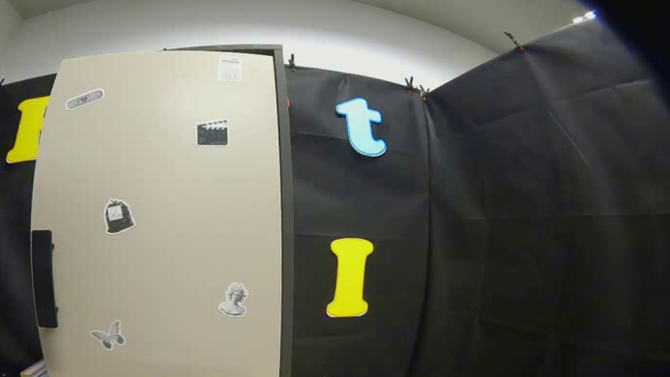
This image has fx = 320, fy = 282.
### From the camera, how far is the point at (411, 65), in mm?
The point at (411, 65) sits about 1521 millimeters away.

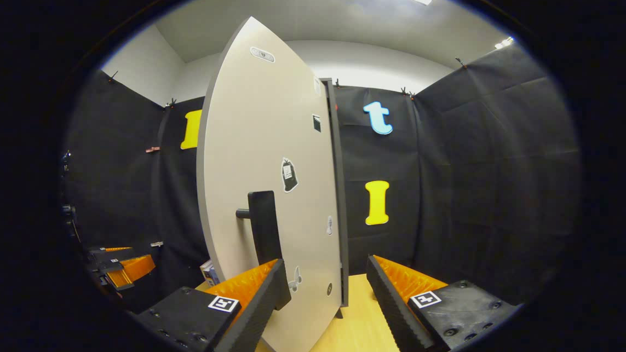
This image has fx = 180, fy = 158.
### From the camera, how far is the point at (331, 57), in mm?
The point at (331, 57) sits about 1226 millimeters away.

